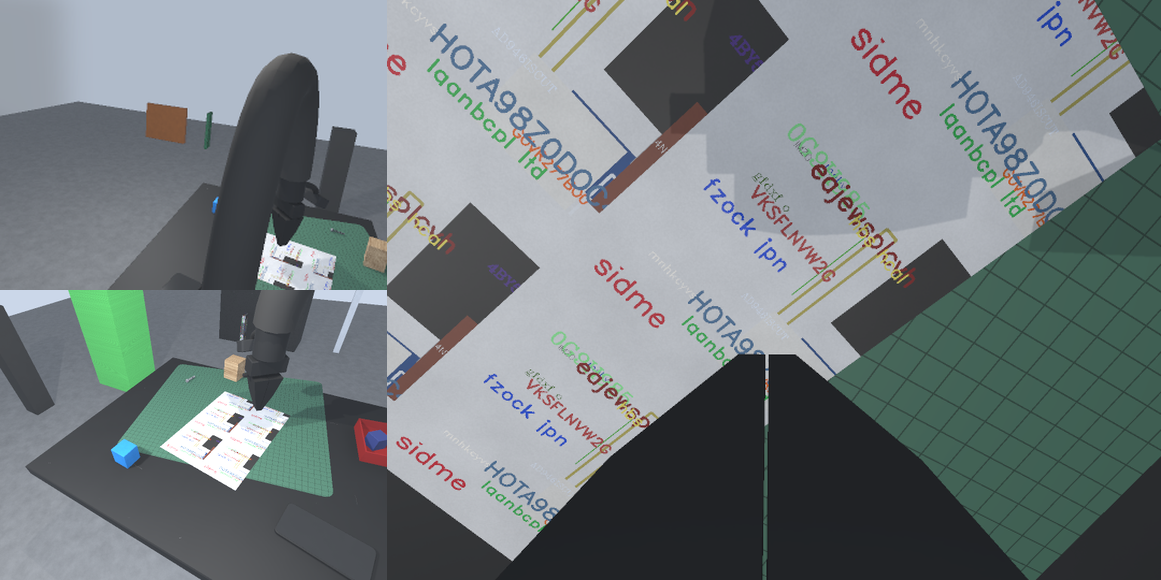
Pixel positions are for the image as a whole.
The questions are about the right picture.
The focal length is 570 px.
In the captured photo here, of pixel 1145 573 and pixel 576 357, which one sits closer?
pixel 576 357

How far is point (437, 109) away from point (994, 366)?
208 mm

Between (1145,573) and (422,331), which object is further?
(1145,573)

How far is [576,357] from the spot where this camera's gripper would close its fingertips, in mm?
112

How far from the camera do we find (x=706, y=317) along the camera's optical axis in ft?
0.67

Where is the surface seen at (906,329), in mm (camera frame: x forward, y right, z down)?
(208, 48, 14)

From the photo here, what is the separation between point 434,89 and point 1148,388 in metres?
0.27

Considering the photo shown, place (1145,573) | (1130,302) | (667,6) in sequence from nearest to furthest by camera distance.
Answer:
(667,6)
(1130,302)
(1145,573)

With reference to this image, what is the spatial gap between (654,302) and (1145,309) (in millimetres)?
175

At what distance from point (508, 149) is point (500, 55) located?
2.8 centimetres

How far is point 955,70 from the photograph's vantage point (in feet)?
0.57

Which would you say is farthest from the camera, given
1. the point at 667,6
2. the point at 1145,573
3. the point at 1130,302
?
the point at 1145,573

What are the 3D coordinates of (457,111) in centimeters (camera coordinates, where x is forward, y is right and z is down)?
(17.8, -9.8, -5.5)

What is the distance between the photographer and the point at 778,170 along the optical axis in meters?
0.19

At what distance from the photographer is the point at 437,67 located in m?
0.17

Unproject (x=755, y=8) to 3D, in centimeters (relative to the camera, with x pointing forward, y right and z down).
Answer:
(16.9, -0.5, -8.3)

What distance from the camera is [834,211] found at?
191 mm

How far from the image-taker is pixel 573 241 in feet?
0.64

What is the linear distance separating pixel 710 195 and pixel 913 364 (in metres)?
0.10

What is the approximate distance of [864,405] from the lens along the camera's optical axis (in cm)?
21.9

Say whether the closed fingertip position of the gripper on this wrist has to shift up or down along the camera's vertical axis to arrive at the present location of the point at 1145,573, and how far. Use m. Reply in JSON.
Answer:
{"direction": "down", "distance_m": 0.104}

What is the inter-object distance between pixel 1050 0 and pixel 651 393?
0.604 ft

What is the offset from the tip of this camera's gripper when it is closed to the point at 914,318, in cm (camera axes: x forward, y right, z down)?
(8.3, 5.2, -1.1)

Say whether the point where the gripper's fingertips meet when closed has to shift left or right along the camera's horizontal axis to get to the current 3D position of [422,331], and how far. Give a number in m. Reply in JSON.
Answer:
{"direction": "left", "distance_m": 0.124}

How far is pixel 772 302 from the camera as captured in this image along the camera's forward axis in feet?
0.67

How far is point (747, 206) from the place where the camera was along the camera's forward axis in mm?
190

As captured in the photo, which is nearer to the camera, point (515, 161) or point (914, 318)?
point (515, 161)
